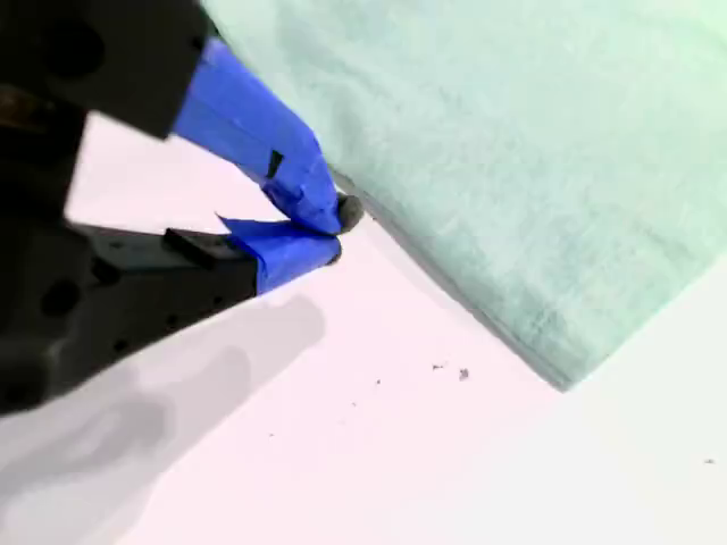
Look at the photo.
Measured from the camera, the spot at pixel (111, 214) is 7.3 inches away.
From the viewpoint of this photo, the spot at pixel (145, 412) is 5.6 inches away.
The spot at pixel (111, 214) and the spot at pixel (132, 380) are 2.9 inches apart.
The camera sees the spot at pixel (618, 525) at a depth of 5.0 inches.
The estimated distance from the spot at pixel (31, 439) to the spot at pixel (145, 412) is 1.2 inches.
